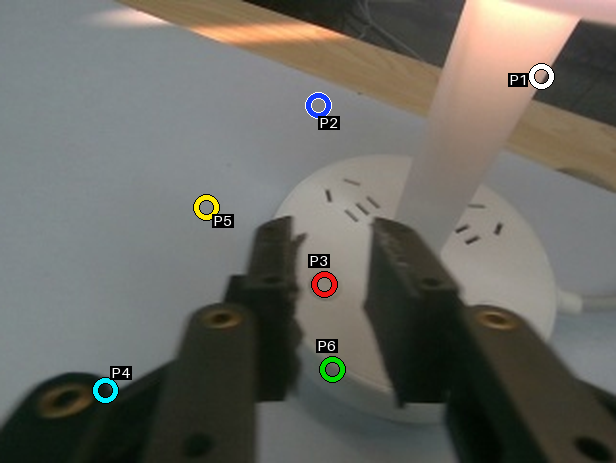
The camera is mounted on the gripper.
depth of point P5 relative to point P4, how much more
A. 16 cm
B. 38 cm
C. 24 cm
A
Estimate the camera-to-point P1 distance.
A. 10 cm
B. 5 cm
A
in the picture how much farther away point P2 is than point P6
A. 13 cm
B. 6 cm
A
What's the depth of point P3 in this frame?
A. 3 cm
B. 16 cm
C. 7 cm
B
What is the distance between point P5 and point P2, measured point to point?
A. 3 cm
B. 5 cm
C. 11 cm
C
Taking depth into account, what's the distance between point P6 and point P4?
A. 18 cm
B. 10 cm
B
